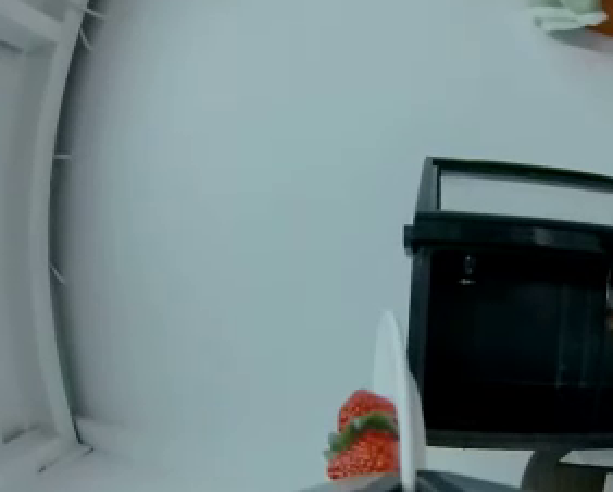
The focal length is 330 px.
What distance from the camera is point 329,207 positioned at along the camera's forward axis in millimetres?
1113

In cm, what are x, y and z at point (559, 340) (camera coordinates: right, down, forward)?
(61.9, 22.4, 62.6)

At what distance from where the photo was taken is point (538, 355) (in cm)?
64.5

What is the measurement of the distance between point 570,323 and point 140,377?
1.647 metres

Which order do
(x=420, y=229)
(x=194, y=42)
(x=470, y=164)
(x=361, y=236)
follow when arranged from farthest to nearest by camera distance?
1. (x=194, y=42)
2. (x=361, y=236)
3. (x=470, y=164)
4. (x=420, y=229)

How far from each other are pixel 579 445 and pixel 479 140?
926 millimetres

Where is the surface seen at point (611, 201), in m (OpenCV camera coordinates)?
(0.685, -0.138, 0.551)

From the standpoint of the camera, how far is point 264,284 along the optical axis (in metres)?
1.184

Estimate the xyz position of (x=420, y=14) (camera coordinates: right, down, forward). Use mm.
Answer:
(346, -845, 1038)

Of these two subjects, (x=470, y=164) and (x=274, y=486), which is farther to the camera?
(x=274, y=486)

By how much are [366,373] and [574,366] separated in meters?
0.671

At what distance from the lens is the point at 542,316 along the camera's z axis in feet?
2.134

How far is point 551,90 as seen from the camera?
0.884 meters

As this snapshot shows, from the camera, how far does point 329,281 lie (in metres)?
1.105

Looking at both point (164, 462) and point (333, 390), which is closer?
point (333, 390)

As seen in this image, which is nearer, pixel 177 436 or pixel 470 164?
pixel 470 164

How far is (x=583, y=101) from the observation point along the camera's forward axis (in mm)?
844

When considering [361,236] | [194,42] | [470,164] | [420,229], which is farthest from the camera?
[194,42]

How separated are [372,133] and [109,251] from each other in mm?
1194

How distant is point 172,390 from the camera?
1.332m

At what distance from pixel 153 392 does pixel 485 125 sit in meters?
1.674

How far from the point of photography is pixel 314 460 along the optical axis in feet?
3.661

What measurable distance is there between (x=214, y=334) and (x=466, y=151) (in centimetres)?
110.7
